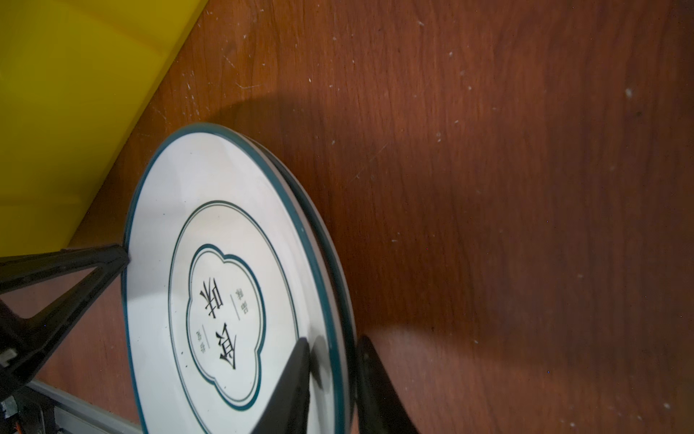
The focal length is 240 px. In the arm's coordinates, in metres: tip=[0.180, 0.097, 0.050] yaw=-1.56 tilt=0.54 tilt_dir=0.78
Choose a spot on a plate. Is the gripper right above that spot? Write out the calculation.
Plate: at (235, 284)
Spot straight below the gripper: (330, 350)
Gap right in the image ~ -0.073 m
Gap up in the image ~ 0.006 m
Image right, in the arm's axes = (cos(yaw), sin(yaw)) = (cos(-1.56), sin(-1.56)) = (0.011, -1.000)
Image up, in the arm's axes = (-sin(yaw), cos(yaw)) = (1.000, 0.011)
Move = gap right * image right + gap up * image up = -0.073 * (0.011, -1.000) + 0.006 * (1.000, 0.011) = (0.005, 0.073) m
Target = tip + move = (0.180, 0.097) + (0.005, 0.073) = (0.185, 0.170) m
Distance to move = sqrt(0.005**2 + 0.073**2) = 0.073 m
Lined up (within 0.02 m)? 0.073 >= 0.02, so no
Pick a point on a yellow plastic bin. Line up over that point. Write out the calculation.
Yellow plastic bin: at (88, 55)
Spot straight below the gripper: (330, 350)
Gap right in the image ~ -0.153 m
Gap up in the image ~ 0.132 m
Image right, in the arm's axes = (cos(yaw), sin(yaw)) = (cos(-1.56), sin(-1.56)) = (0.011, -1.000)
Image up, in the arm's axes = (-sin(yaw), cos(yaw)) = (1.000, 0.011)
Move = gap right * image right + gap up * image up = -0.153 * (0.011, -1.000) + 0.132 * (1.000, 0.011) = (0.130, 0.154) m
Target = tip + move = (0.180, 0.097) + (0.130, 0.154) = (0.310, 0.251) m
Distance to move = sqrt(0.130**2 + 0.154**2) = 0.202 m
Lined up before moving (within 0.02 m)? 0.202 >= 0.02, so no
